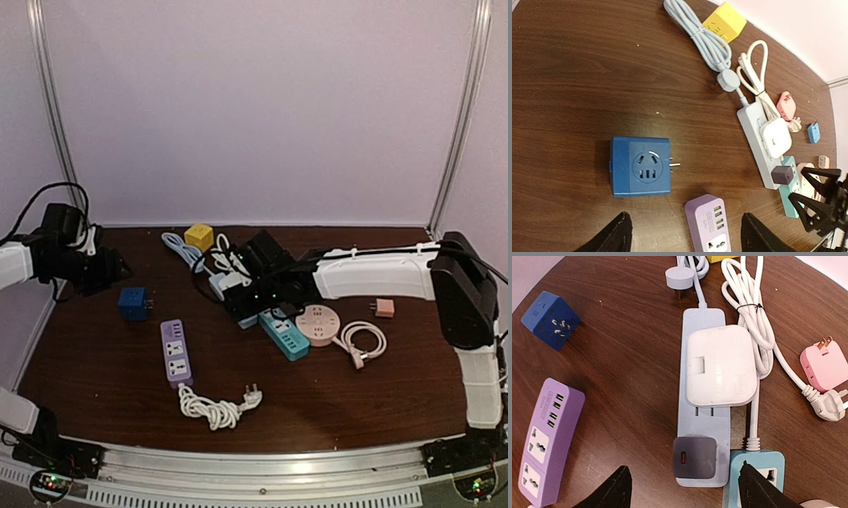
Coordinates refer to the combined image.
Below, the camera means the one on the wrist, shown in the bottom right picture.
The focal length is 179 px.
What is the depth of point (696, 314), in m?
0.18
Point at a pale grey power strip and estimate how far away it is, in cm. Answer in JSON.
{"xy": [703, 419], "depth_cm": 14.5}
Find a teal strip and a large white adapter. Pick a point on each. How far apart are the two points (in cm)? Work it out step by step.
Teal strip: pixel (757, 458), depth ≈ 12.8 cm
Large white adapter: pixel (720, 367), depth ≈ 13.3 cm
Difference across the image ≈ 8.2 cm
Depth difference = 13.3 - 12.8 = 0.5 cm
Straight-line distance = sqrt(difference across the image^2 + depth difference^2) = sqrt(8.2^2 + 0.5^2) = 8.2 cm
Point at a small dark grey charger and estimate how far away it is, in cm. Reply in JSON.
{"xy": [696, 456], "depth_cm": 10.6}
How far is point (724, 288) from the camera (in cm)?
21.0
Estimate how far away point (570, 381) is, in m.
0.20
